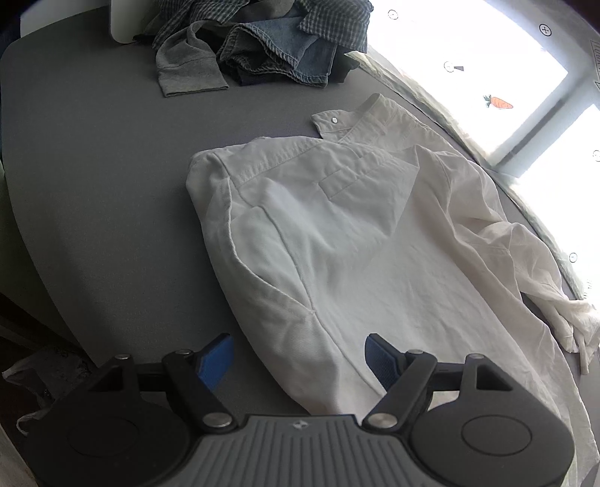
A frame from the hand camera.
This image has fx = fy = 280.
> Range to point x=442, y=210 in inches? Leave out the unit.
10.9
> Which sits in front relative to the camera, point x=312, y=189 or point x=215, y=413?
point x=215, y=413
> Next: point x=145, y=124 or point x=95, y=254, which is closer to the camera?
point x=95, y=254
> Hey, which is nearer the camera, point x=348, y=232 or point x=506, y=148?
point x=348, y=232
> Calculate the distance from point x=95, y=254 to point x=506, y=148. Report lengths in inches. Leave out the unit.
29.6
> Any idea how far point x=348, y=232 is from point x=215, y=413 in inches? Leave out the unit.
6.8
